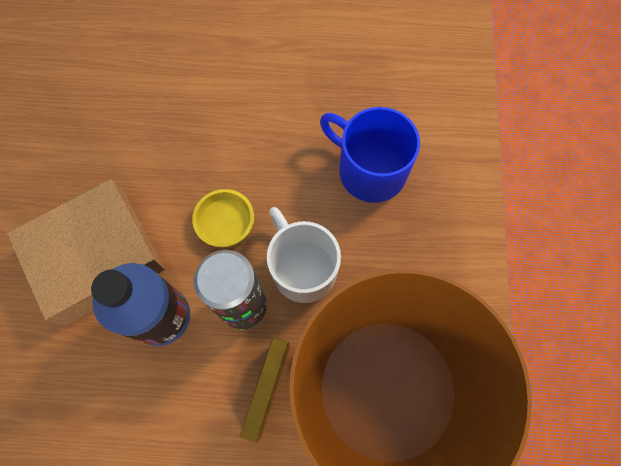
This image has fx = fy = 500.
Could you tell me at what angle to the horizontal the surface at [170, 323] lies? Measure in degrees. 90°
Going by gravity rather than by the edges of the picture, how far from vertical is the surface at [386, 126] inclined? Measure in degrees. 0°
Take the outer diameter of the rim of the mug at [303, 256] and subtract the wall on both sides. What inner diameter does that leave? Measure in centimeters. 6.9 centimeters
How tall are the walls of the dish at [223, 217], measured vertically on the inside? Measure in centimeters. 1.3 centimeters
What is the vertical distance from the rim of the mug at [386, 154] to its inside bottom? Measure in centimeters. 7.2 centimeters
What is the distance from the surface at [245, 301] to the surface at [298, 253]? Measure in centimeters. 15.1 centimeters
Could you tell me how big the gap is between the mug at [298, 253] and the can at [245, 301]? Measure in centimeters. 1.5 centimeters
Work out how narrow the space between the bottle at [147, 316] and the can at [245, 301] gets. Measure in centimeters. 3.3 centimeters
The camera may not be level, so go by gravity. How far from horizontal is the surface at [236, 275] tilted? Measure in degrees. 0°
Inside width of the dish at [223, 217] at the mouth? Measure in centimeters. 6.3 centimeters
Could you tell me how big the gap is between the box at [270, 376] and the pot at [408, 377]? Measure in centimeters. 2.6 centimeters
